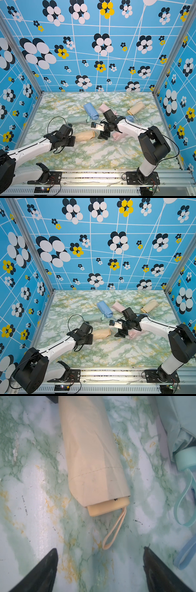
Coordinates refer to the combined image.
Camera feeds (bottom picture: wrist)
[request] how much sideways and how much vertical for the gripper to target the beige umbrella handle at pixel <108, 507>
I need it in centimetres. Use a full sentence.
[reply] For the TCP to aim directly at the beige umbrella handle at pixel <108, 507>, the required in-plane correction is 1 cm to the right and 2 cm up.
[request] Would moving the gripper 2.7 cm in its pointing direction leave it still before the beige umbrella handle at pixel <108, 507>? Yes or no?
[reply] Yes.
